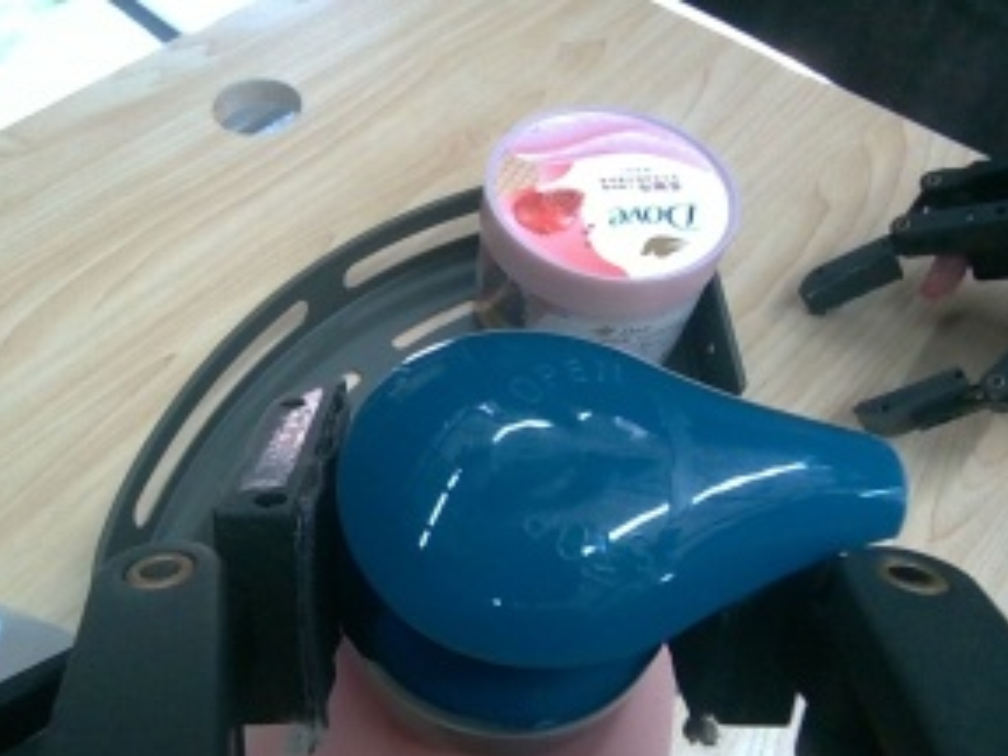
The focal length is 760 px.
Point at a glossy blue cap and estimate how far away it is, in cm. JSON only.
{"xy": [589, 509], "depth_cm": 7.5}
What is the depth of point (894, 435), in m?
0.31
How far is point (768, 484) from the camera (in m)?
0.08
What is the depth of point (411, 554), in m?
0.07
